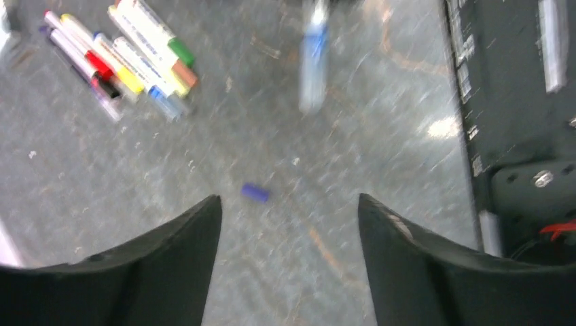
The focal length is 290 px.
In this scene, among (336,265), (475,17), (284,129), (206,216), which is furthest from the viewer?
(336,265)

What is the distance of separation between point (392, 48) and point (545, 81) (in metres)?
0.123

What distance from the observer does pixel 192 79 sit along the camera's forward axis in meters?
0.314

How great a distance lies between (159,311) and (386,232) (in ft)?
0.269

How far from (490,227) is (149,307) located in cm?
30.6

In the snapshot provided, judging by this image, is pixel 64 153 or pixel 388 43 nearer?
pixel 388 43

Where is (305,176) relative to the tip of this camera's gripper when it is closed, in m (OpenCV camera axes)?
(0.016, -0.005, 0.169)

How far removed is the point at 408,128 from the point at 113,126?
1.147 feet

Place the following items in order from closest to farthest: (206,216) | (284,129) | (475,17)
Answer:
(206,216), (475,17), (284,129)

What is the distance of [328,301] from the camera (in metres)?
0.355

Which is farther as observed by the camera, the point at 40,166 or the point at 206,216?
the point at 40,166

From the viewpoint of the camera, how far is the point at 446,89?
0.259m

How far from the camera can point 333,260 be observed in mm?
338

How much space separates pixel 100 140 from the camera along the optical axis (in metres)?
0.382

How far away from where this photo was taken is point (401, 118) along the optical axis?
276mm

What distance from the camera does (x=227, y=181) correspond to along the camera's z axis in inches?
13.66

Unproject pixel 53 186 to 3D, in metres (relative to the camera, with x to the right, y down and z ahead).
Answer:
(-0.356, 0.033, 0.432)

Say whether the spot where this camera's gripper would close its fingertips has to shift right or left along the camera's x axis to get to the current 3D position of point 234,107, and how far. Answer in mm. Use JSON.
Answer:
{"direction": "left", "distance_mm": 61}

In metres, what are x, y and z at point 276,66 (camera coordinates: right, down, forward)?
(-0.016, -0.097, 0.294)

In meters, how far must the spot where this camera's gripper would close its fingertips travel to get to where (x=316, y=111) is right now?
0.165

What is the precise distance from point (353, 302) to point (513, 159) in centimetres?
22.7

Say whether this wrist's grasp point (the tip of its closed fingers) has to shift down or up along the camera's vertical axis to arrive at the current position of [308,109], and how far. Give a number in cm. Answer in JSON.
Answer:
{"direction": "up", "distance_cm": 7.4}

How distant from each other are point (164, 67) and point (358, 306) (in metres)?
0.351

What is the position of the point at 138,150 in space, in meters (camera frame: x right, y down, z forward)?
(-0.195, -0.017, 0.370)

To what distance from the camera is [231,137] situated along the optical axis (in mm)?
329

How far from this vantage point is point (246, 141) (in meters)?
0.326

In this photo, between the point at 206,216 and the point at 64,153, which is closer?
the point at 206,216
